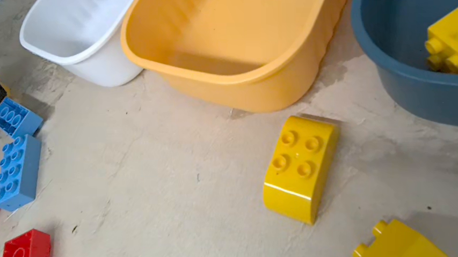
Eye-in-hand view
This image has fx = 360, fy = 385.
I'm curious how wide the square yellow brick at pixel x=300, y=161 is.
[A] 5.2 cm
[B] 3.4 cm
B
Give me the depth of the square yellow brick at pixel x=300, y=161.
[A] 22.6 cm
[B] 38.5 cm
A
